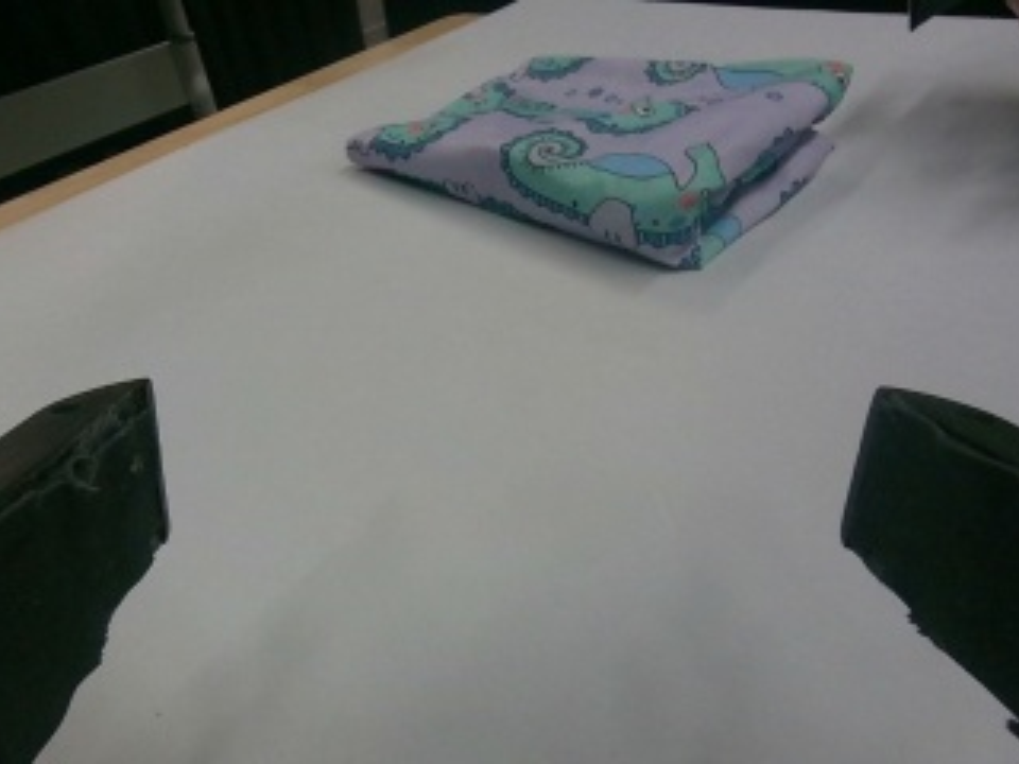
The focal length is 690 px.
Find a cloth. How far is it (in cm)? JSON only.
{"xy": [638, 151], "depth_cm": 28.4}
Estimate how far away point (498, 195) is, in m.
0.33
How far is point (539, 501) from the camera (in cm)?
20.4
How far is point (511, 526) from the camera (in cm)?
19.8
